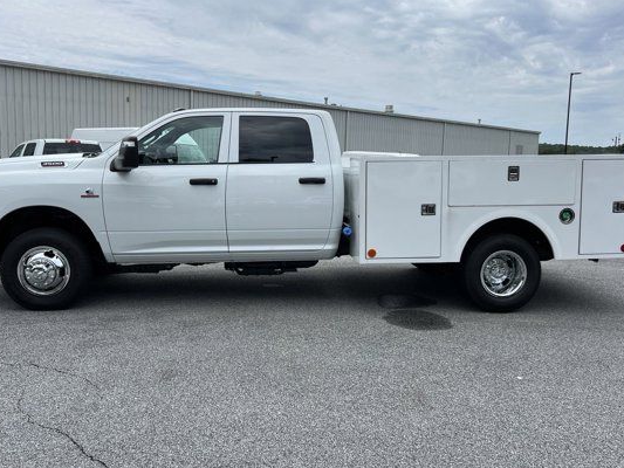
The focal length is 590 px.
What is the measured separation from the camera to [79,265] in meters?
5.96

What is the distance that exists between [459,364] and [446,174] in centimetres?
212

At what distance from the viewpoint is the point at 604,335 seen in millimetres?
5641

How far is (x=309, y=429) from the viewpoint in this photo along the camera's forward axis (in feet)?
11.8

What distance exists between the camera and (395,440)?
3480 mm

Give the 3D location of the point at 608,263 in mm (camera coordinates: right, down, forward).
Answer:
(4793, 481, 9628)

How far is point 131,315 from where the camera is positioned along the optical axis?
19.7 ft

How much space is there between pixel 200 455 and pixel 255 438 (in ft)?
1.15

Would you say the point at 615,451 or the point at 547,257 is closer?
the point at 615,451

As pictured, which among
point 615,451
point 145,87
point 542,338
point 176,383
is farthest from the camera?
point 145,87

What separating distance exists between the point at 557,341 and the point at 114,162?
4567 mm

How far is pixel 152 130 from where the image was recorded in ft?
19.9

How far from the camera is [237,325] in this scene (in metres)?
5.70

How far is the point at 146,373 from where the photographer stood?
175 inches

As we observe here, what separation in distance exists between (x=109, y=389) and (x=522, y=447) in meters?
2.74

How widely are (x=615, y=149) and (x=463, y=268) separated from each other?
81.0 m

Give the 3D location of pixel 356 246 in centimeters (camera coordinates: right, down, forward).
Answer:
(47, 13, 621)

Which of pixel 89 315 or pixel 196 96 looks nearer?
pixel 89 315

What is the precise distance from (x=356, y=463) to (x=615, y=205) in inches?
177

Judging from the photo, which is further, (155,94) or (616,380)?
(155,94)

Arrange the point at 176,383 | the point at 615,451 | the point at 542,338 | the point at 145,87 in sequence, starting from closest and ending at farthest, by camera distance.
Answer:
the point at 615,451 → the point at 176,383 → the point at 542,338 → the point at 145,87

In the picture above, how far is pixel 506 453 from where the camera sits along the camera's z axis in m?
3.35

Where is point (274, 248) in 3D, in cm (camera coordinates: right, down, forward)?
(-40, 15, 626)
